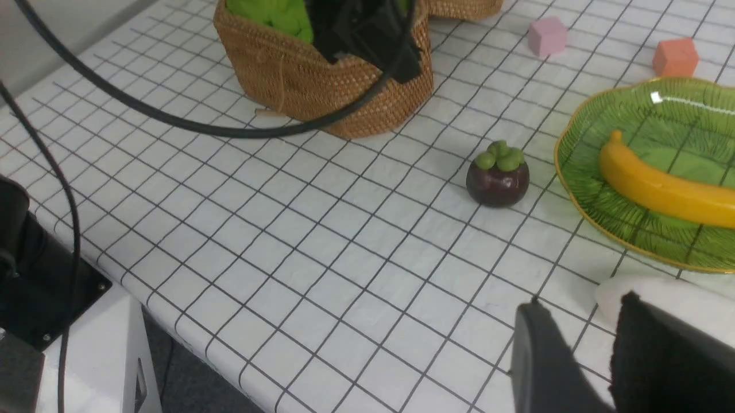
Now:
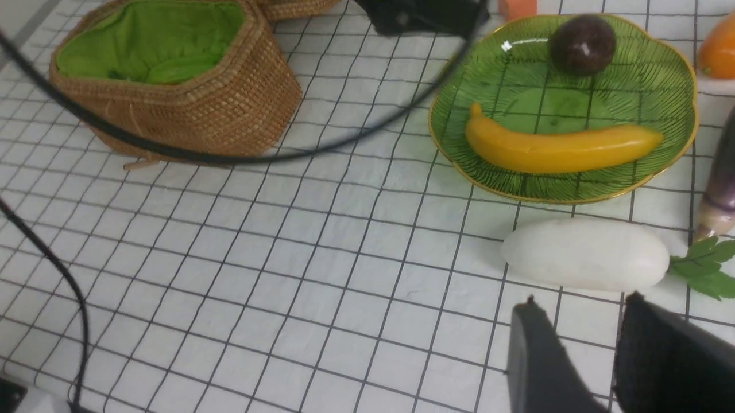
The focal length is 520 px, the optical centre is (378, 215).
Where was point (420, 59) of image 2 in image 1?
[559, 88]
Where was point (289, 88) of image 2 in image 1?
[424, 81]
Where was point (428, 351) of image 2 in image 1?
[494, 366]
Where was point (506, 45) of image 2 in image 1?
[655, 97]
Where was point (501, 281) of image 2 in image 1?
[585, 321]
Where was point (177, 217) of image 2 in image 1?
[287, 170]
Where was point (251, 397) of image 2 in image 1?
[314, 353]
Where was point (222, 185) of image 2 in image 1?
[335, 153]
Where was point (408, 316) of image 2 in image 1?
[482, 326]
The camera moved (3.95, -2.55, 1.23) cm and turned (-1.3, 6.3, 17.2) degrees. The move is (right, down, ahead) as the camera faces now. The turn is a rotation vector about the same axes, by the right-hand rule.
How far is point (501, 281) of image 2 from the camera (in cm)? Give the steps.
In image 1: (585, 321)
Lens distortion: small
With the camera's turn undone = (585, 321) rotated by (1.3, -6.3, -17.2) degrees = (541, 250)
Disparity in x = 541 − 501 = 40 px
Pixels from centre = 541 − 378 = 163 px
Depth = (focal length × move right − pixels from centre × move ahead) / disparity = (520 × 3.95 − 163 × 1.23) / 40 = (2054 − 200.49) / 40 = 1853.51 / 40 = 46.3 cm
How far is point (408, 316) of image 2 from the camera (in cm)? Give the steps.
In image 1: (482, 326)
Lens distortion: small
With the camera's turn undone = (482, 326) rotated by (1.3, -6.3, -17.2) degrees = (450, 285)
Disparity in x = 450 − 408 = 42 px
Pixels from centre = 450 − 378 = 72 px
Depth = (focal length × move right − pixels from centre × move ahead) / disparity = (520 × 3.95 − 72 × 1.23) / 42 = (2054 − 88.56) / 42 = 1965.44 / 42 = 46.8 cm
